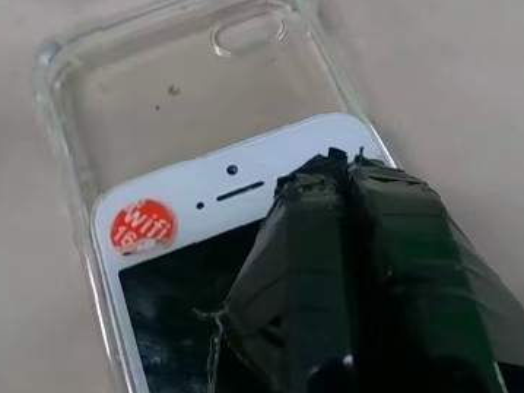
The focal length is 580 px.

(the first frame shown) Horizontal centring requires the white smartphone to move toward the right.
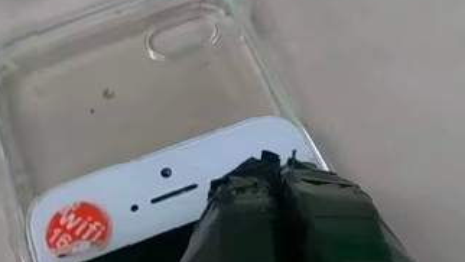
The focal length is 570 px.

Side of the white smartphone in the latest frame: left.
